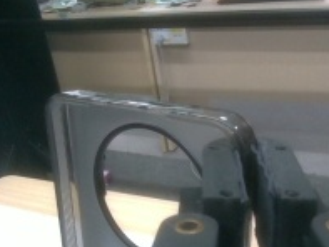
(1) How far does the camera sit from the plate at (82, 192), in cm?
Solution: 18.0 cm
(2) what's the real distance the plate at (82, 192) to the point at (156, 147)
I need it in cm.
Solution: 189.2 cm
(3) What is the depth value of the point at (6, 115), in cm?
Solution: 155.5 cm
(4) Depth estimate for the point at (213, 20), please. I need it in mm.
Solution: 1136 mm
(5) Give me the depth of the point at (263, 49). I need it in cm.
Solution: 153.6 cm
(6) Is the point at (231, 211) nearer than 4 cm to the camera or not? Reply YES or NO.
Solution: NO
